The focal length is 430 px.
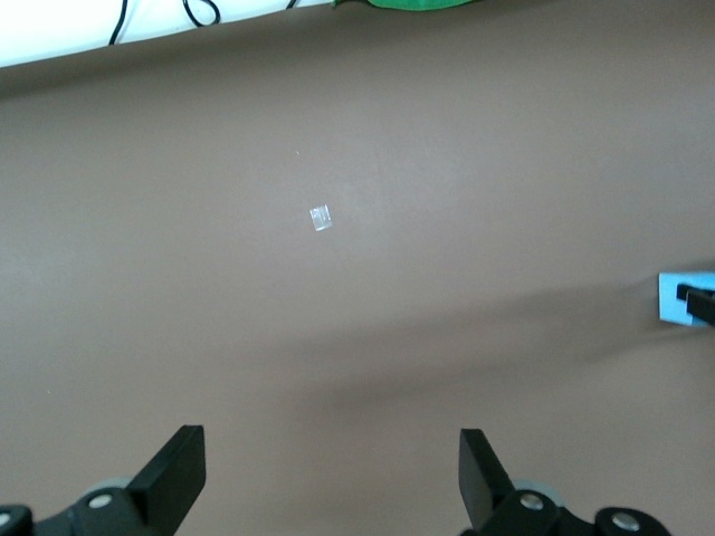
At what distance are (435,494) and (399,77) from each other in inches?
22.42

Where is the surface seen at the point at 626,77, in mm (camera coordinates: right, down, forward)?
(337, -248, 545)

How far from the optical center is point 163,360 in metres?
0.611

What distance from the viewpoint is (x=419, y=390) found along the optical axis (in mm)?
596

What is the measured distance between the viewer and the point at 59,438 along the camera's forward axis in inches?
24.82

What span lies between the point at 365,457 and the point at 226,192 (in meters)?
0.415

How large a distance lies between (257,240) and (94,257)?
23.5cm

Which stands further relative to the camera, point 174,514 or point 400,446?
point 400,446

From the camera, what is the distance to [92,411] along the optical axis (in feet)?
2.044

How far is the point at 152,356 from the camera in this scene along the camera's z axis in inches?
24.09

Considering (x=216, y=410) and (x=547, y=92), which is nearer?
(x=547, y=92)

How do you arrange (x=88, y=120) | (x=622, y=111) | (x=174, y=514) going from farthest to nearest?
(x=88, y=120) → (x=622, y=111) → (x=174, y=514)

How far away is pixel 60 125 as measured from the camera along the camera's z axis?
0.589 meters

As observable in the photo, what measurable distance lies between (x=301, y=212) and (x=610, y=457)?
0.539 m

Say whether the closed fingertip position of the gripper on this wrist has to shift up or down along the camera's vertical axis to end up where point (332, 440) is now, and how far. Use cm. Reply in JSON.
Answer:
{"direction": "down", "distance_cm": 17.4}

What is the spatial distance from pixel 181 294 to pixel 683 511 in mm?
752

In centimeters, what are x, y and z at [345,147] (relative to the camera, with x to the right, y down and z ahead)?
(-2.0, -16.5, 57.2)

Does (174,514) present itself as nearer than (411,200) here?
Yes

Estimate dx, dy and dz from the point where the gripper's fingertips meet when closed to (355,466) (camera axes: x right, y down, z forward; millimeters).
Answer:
(3, 210, 444)

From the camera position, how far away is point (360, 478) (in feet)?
1.999

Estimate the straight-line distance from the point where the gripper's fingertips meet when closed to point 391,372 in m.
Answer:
0.442

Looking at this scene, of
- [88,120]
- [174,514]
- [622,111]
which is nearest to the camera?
[174,514]

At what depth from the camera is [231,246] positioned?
1.951 ft

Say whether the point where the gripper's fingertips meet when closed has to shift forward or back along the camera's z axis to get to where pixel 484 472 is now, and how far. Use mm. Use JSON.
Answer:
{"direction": "back", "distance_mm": 45}

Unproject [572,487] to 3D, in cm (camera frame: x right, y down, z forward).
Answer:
(29.2, 29.7, 59.3)

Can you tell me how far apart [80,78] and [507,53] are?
569mm

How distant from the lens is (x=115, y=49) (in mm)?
578
